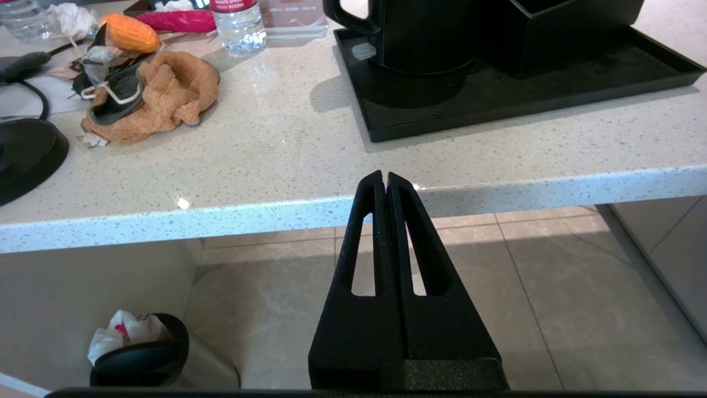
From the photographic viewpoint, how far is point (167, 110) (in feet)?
1.233

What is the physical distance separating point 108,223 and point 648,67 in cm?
58.9

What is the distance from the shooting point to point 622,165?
1.008 feet

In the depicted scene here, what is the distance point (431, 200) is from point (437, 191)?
10 millimetres

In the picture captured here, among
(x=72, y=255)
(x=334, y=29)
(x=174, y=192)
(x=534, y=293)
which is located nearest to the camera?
(x=174, y=192)

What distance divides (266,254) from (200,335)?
1.117 feet

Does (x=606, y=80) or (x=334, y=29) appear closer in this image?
(x=606, y=80)

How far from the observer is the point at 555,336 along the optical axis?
103.9 cm

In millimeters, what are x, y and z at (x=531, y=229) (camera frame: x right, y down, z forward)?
(634, 92, 1262)

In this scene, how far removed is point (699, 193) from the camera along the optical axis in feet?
1.052

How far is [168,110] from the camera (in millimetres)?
377

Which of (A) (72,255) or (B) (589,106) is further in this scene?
(A) (72,255)

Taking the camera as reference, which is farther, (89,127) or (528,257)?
(528,257)

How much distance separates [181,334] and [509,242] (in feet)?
3.419

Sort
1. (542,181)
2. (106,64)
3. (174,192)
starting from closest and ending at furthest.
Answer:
(542,181) → (174,192) → (106,64)

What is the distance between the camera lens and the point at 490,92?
0.398m

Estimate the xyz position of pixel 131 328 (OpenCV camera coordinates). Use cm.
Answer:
(-48.3, 27.2, 77.8)

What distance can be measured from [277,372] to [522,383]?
698 mm

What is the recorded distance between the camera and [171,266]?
1.129 metres

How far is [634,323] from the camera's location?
1.037 meters

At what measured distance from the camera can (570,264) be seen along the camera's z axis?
1.167 meters

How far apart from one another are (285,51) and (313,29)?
0.064 metres

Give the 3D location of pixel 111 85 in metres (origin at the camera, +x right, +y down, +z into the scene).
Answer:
(-0.285, -0.139, 0.421)
